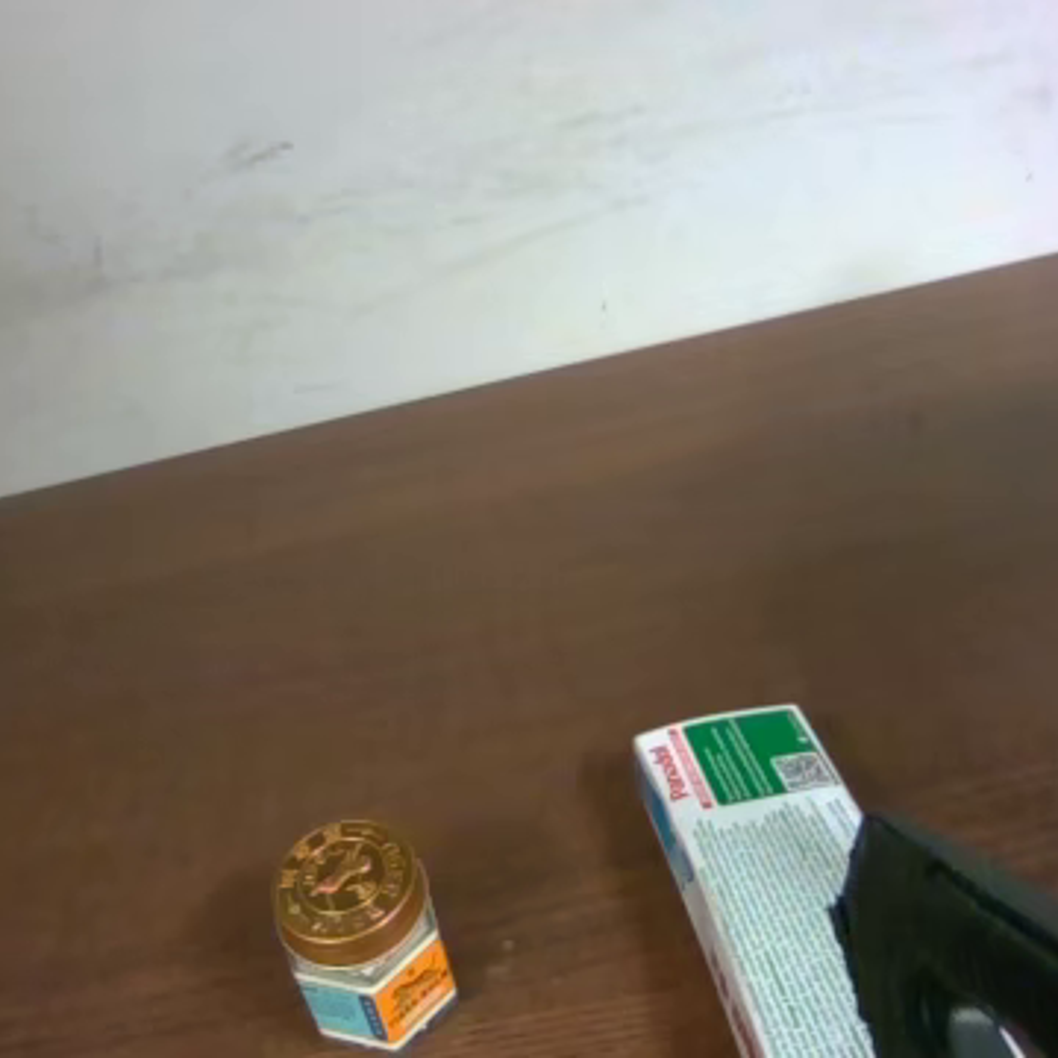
[request] What would you say the width of the gold lid is? In centimetres, please. Digits only.
[reply] 3.9
[request] How far is the box at (745, 792) from me, looking through this camera? In centimetres, please. Digits only.
[reply] 26.7
[request] how far away is the gold lid from the camera in this shot
In centimetres, please. Digits only.
[reply] 24.1
